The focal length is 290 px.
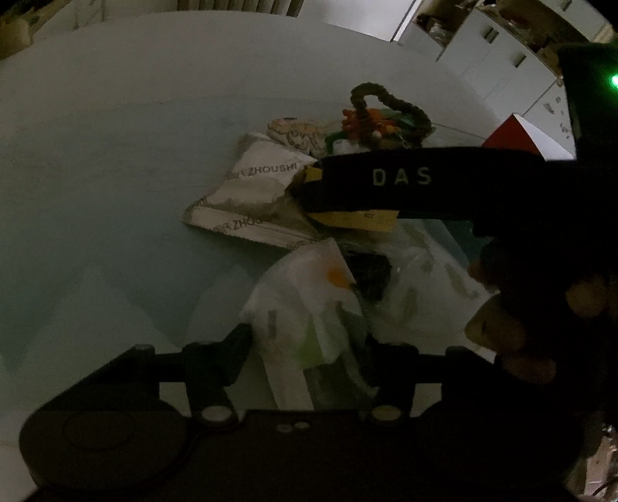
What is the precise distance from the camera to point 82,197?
0.15 m

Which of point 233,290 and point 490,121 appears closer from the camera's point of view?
point 233,290

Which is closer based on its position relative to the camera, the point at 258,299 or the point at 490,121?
the point at 258,299

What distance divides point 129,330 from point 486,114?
64.6 cm

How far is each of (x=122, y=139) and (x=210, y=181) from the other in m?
0.10

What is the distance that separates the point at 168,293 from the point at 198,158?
0.10 metres

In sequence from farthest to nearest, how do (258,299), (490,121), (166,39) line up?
(490,121) → (166,39) → (258,299)

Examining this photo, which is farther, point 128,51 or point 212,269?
point 128,51

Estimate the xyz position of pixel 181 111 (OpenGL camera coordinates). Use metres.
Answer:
(-0.117, 0.130, -0.209)

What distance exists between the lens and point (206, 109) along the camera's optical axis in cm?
21.8

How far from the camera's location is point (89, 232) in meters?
0.15

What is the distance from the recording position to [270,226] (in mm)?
172

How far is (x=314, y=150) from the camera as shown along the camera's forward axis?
0.23 m

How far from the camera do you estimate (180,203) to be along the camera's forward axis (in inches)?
6.88

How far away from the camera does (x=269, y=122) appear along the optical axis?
232mm

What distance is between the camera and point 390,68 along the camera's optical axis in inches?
14.66

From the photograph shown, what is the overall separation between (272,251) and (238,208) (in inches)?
1.38

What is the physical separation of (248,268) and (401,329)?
112 millimetres

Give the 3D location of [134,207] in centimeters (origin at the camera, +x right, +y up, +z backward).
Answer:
(-12.1, 3.4, -16.3)

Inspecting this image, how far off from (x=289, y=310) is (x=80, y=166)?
203 mm

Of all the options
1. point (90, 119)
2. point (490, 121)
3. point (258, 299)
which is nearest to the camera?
point (258, 299)

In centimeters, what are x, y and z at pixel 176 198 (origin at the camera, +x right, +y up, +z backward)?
(-9.3, 4.0, -17.5)

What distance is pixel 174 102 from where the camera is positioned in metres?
0.21
